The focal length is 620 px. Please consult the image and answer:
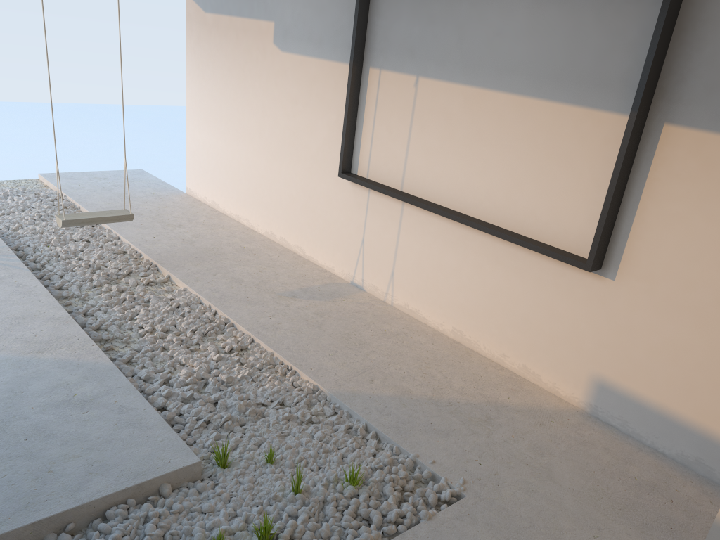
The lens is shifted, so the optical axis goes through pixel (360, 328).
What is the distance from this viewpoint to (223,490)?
2448 millimetres

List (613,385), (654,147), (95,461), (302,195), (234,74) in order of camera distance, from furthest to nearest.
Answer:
(234,74) → (302,195) → (613,385) → (654,147) → (95,461)

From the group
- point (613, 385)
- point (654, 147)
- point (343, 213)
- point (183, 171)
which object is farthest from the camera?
point (183, 171)

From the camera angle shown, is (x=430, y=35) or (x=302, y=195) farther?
(x=302, y=195)

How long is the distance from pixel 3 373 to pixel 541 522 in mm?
2466

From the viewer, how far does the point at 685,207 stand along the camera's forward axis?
272 centimetres

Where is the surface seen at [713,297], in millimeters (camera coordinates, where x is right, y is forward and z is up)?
(1539, 2705, 135)

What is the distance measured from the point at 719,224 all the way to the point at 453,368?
152 centimetres

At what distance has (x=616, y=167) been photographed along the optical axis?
9.19 feet

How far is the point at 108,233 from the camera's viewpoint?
4.92 m

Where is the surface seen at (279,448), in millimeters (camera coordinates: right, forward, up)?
(-355, 2739, -531)

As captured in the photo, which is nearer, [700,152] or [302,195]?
[700,152]

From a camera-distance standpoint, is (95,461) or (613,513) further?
(613,513)

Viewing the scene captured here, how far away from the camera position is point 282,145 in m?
4.86

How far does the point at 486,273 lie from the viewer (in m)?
3.61

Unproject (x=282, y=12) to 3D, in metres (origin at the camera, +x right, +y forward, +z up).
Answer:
(-0.57, 4.53, 2.31)

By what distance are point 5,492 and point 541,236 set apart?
8.77 ft

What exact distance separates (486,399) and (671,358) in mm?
910

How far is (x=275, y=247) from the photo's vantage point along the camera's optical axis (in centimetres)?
508

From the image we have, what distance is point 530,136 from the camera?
3194mm

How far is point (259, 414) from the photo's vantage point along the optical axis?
2.96 metres

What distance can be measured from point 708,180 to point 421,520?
73.2 inches

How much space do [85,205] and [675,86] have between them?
473cm
